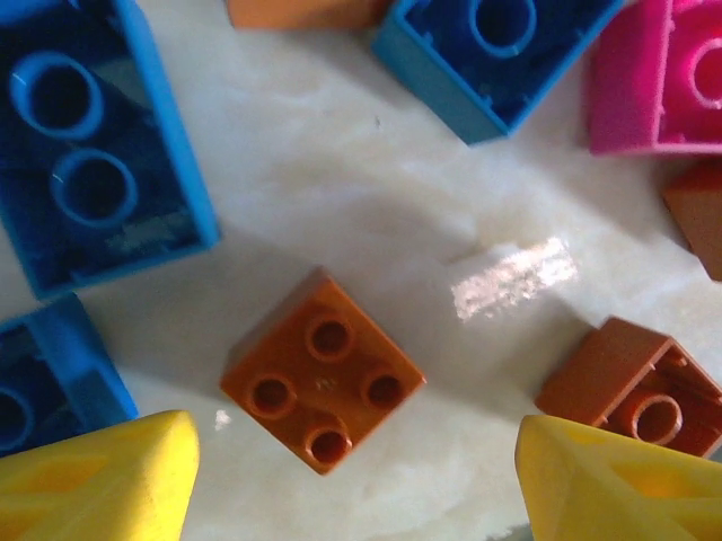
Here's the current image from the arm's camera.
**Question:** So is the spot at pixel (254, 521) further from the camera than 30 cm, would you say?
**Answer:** no

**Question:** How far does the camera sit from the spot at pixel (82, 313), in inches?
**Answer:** approximately 4 in

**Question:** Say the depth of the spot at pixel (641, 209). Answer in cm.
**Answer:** approximately 12 cm

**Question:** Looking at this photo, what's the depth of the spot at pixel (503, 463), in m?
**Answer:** approximately 0.13 m

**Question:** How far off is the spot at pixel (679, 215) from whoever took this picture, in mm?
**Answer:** approximately 116 mm

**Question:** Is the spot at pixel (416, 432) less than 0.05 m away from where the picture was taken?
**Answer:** no

